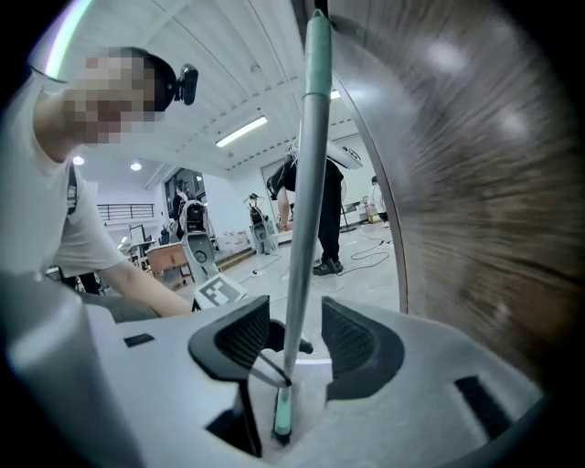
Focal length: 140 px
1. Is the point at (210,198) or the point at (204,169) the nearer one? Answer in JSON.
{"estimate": "point at (204,169)"}
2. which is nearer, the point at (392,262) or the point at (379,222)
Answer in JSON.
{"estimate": "point at (392,262)"}
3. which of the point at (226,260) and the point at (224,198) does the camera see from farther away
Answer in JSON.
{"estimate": "point at (224,198)"}
